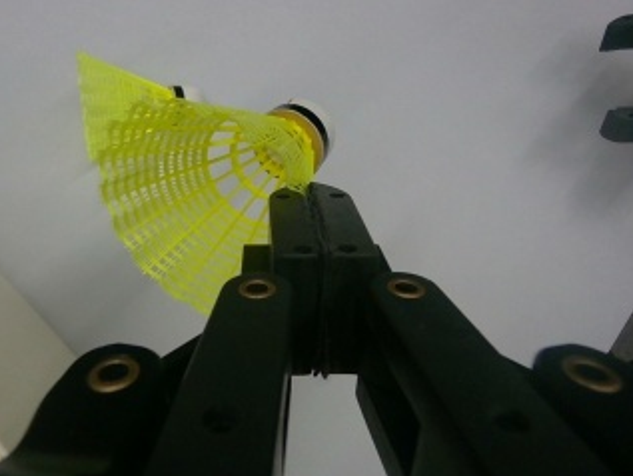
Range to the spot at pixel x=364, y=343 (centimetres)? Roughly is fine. It's roughly 9 centimeters from the lens.
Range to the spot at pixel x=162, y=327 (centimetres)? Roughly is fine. It's roughly 25 centimeters from the lens.
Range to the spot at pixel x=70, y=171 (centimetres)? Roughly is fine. It's roughly 27 centimeters from the lens.
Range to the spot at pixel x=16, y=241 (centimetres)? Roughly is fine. It's roughly 25 centimeters from the lens.
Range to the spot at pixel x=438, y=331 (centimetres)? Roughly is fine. It's roughly 7 centimeters from the lens.
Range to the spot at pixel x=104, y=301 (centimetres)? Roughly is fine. It's roughly 25 centimeters from the lens.
